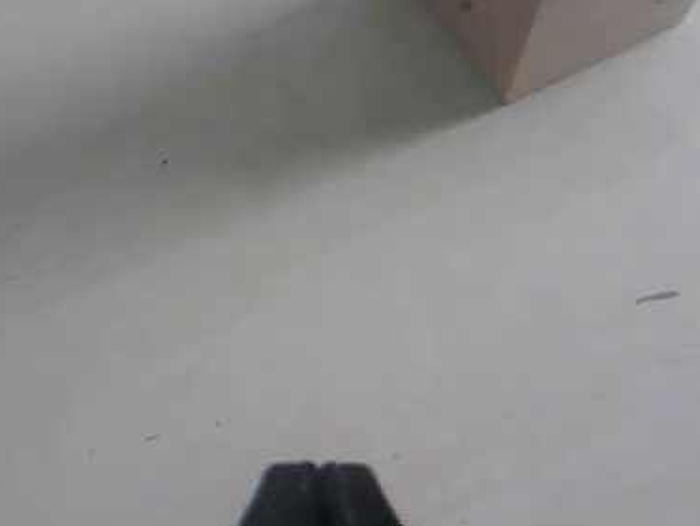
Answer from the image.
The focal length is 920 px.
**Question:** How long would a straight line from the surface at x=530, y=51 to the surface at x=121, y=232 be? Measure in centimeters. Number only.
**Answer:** 14.4

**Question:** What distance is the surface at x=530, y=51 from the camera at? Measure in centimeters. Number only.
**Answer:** 30.1

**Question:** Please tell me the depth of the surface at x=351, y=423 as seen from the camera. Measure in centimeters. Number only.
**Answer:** 27.2

